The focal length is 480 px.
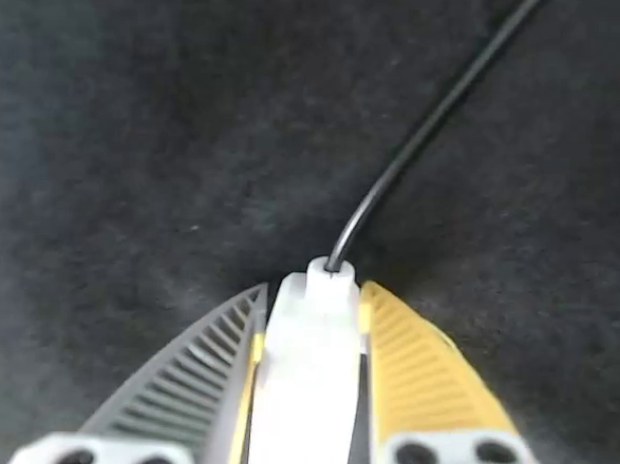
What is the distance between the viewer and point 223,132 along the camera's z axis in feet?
0.375

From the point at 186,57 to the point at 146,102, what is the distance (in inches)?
0.58

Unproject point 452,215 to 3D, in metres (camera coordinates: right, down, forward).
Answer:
(0.035, -0.004, 0.120)

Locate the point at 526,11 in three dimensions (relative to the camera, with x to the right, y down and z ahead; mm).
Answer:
(45, -46, 99)

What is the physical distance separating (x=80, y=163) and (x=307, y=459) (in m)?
0.090

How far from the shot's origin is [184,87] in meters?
0.110

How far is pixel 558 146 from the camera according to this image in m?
0.111

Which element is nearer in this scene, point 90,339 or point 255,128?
point 255,128

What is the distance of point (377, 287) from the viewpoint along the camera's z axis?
4.93 inches

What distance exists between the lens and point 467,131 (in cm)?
11.1

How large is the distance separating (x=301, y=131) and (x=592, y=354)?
10.0 cm

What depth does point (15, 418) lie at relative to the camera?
6.21 inches

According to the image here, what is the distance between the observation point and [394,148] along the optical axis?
11.3 centimetres

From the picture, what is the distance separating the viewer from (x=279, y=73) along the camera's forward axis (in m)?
0.108

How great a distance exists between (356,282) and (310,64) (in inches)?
2.27

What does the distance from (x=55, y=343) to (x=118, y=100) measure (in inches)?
3.04

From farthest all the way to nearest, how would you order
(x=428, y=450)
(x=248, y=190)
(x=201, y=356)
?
(x=248, y=190) → (x=201, y=356) → (x=428, y=450)

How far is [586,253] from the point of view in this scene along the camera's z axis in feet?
0.397

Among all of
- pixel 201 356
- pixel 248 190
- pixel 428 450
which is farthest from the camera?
pixel 248 190

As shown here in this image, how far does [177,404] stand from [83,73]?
0.077 m

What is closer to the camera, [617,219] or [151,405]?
[151,405]

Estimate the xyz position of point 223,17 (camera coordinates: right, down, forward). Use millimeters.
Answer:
(-19, -47, 104)

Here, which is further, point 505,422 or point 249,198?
point 249,198
